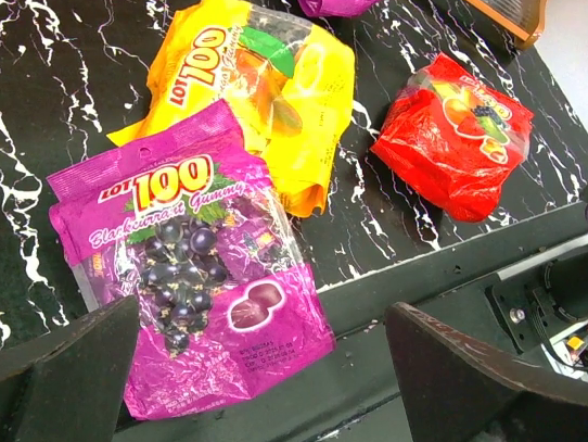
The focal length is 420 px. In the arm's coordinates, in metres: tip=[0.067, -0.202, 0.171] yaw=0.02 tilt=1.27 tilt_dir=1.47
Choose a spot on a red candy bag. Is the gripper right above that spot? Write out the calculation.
Red candy bag: at (454, 138)
Spot straight below the gripper: (196, 359)
Offset right in the picture: about 0.229 m
Offset up in the picture: about 0.217 m
Picture right, in the arm's axes = (cos(yaw), sin(yaw)) = (cos(0.02), sin(0.02)) = (1.000, 0.020)
Picture up, in the arm's axes = (-sin(yaw), cos(yaw)) = (-0.020, 1.000)
Move = offset right * picture right + offset up * picture up = 0.229 * (1.000, 0.020) + 0.217 * (-0.020, 1.000) = (0.225, 0.222) m
New position = tip + move = (0.067, -0.202) + (0.225, 0.222) = (0.292, 0.020) m
Length of the move = sqrt(0.225^2 + 0.222^2) = 0.316 m
Lined up (within 0.02 m)? 0.316 >= 0.02, so no
